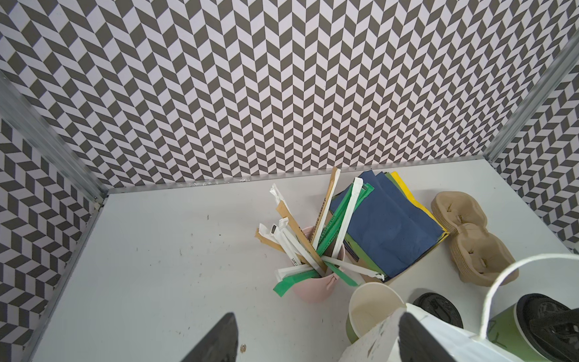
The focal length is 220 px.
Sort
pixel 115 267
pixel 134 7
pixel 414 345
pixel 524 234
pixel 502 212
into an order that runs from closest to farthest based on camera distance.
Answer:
pixel 414 345 < pixel 134 7 < pixel 115 267 < pixel 524 234 < pixel 502 212

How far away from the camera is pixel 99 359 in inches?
14.74

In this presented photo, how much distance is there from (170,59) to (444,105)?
652 millimetres

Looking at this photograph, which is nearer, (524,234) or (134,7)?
(134,7)

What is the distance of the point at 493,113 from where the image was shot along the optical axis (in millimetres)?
622

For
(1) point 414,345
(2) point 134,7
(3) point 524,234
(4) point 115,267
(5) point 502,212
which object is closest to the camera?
(1) point 414,345

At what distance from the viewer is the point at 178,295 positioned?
0.434m

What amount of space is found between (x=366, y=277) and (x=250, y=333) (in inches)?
9.62

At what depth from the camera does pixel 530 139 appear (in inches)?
24.46

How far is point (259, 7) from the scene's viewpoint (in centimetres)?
40.1

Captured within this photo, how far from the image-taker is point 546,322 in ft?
0.882

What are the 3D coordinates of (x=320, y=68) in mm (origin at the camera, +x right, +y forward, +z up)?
(69, 480, 222)

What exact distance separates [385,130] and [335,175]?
0.338m

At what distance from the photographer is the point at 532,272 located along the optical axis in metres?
0.451

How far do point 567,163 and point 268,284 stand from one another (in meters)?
0.832

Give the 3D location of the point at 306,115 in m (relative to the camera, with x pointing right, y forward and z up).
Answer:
(0.045, 0.549, 0.146)

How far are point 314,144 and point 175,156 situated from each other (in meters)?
0.354

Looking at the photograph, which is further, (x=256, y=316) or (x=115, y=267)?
(x=115, y=267)

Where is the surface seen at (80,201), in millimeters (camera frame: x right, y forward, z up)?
(-493, 575, -48)

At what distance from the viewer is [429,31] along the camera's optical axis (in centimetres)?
45.9

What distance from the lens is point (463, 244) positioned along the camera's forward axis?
443 mm

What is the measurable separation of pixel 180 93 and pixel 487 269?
2.397 feet

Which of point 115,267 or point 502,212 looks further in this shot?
point 502,212
